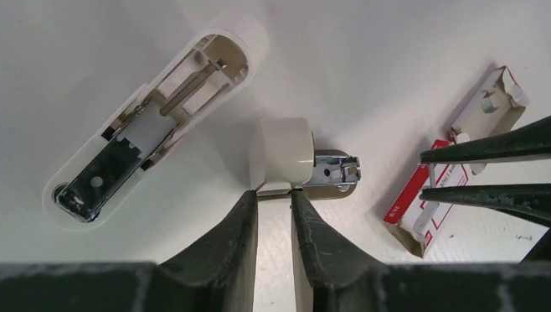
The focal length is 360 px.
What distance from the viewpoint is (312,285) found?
0.062m

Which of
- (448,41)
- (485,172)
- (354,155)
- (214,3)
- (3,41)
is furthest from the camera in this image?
(485,172)

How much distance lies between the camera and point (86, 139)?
0.505 feet

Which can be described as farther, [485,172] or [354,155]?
[485,172]

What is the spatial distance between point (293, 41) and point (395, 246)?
14.3 centimetres

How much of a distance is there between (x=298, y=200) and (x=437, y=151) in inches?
2.59

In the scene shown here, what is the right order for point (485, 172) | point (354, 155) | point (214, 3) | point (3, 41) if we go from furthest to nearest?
point (485, 172)
point (354, 155)
point (214, 3)
point (3, 41)

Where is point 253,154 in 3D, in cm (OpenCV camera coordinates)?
(-1.1, -0.1, 17.4)

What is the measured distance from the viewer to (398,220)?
0.212 m

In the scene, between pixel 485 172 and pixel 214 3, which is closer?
pixel 214 3

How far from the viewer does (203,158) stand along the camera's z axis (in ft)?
0.577

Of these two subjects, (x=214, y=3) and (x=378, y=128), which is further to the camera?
(x=378, y=128)

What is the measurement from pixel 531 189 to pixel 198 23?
0.503 feet

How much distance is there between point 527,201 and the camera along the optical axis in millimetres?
119

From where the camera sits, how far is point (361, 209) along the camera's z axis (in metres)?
0.219

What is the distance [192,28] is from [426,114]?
6.30 inches

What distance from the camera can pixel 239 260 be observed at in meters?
0.081

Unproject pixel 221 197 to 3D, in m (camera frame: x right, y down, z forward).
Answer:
(-0.027, 0.021, 0.181)

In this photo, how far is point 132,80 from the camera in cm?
16.1

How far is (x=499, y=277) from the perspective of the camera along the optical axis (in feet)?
0.108

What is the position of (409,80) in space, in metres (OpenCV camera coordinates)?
(0.086, -0.049, 0.233)

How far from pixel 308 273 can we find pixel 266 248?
0.124 metres

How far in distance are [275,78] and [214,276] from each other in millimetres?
140
